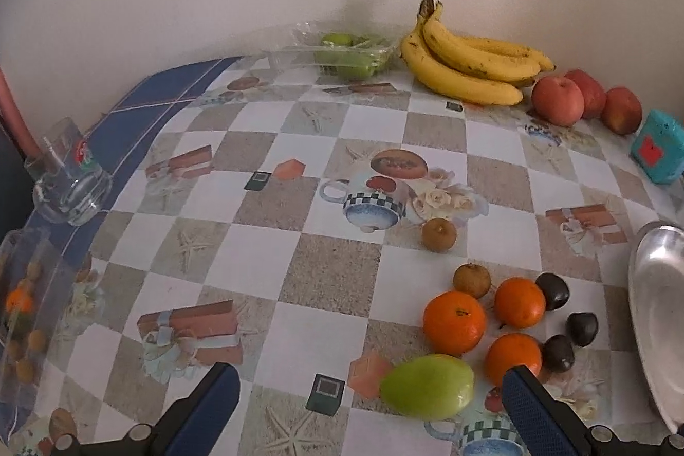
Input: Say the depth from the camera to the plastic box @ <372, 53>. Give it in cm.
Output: 32.2
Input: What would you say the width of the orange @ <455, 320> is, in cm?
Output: 3.8
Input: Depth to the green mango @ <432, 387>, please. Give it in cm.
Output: 16.0
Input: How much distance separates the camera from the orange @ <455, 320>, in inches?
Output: 7.1
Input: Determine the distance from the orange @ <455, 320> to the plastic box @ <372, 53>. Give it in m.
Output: 0.333
